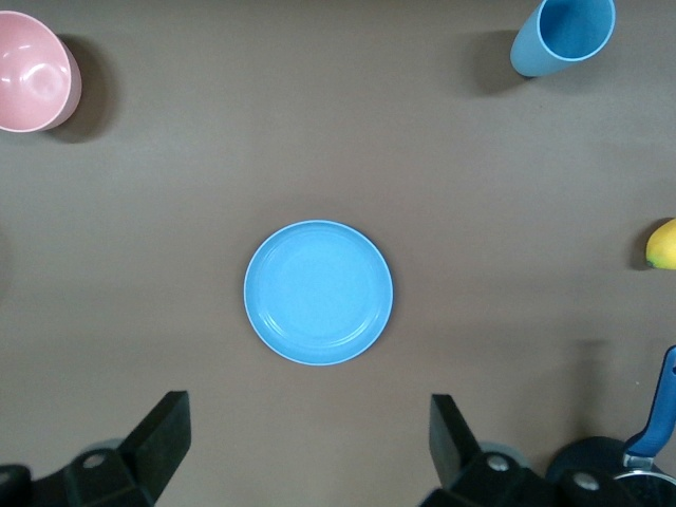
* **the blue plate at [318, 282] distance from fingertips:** 40.2 cm.
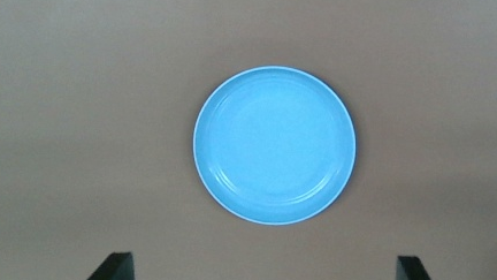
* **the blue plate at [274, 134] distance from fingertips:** 40.2 cm.
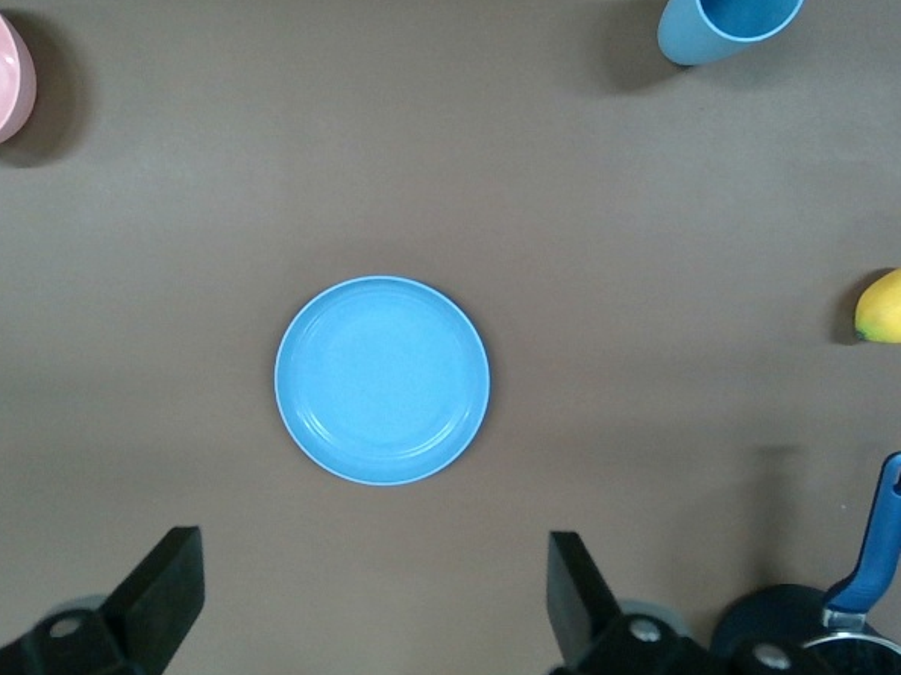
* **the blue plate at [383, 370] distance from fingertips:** 40.1 cm.
